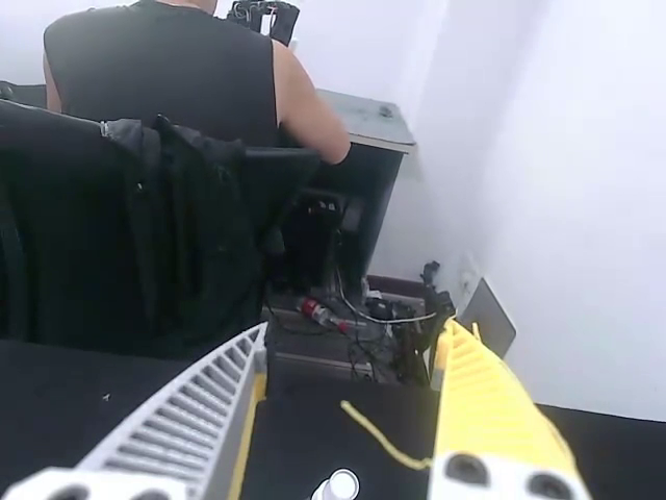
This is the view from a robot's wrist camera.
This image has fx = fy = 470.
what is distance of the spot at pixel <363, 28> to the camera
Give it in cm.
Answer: 153.6 cm
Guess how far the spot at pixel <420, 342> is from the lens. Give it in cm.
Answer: 157.4 cm
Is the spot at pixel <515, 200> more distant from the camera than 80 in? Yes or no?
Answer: no
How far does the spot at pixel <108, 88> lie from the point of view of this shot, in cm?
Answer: 73.9 cm
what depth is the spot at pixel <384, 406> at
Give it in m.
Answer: 0.520 m
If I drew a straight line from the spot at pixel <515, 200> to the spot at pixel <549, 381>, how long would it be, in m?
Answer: 0.489 m
